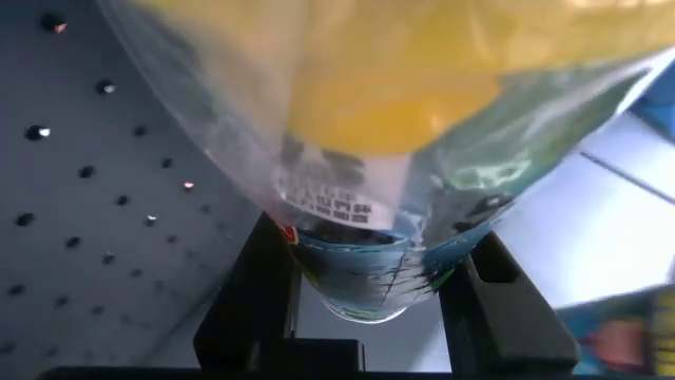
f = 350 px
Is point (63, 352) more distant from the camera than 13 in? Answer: no
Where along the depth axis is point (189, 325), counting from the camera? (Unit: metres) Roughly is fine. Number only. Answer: 0.25
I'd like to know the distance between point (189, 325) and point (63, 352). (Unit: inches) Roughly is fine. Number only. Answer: 3
